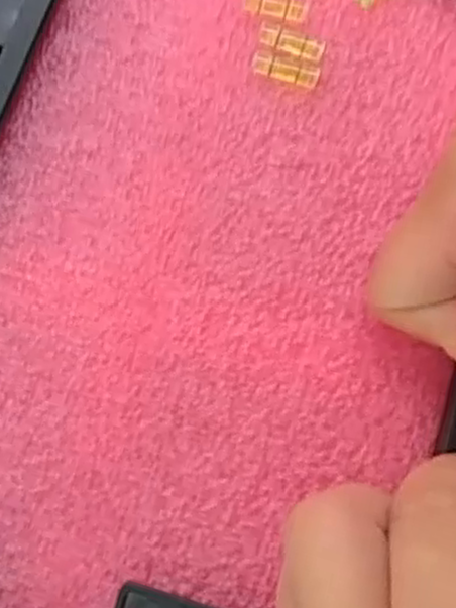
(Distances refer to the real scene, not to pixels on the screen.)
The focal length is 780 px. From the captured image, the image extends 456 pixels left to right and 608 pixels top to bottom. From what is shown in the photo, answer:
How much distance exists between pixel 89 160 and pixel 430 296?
10.6cm

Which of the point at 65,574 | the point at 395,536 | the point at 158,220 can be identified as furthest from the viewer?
the point at 158,220

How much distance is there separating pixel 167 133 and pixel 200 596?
0.13 meters

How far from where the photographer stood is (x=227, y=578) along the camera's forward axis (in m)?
0.21

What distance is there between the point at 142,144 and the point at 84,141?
0.059 ft

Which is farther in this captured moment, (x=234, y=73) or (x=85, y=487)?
(x=234, y=73)

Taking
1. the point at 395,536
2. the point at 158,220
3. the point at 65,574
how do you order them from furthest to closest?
the point at 158,220 > the point at 65,574 > the point at 395,536

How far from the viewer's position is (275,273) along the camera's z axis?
23.0 cm

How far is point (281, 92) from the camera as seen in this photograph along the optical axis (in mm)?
243

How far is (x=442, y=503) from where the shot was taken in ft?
0.55

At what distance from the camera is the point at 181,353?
0.730 feet

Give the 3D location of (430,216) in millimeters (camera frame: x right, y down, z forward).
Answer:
(48, -21, 194)

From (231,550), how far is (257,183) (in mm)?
106

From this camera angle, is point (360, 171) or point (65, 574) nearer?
point (65, 574)

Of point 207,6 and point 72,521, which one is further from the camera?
point 207,6

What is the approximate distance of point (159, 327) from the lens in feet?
0.73

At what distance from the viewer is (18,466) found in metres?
0.21

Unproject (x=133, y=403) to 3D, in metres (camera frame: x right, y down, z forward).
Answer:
(-0.027, 0.028, 0.218)

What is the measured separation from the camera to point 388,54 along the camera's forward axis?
250mm

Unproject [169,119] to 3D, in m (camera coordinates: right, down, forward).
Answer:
(-0.018, -0.057, 0.238)

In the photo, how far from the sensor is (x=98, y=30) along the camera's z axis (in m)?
0.24

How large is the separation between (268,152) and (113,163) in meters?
0.05

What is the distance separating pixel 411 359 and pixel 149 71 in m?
0.12
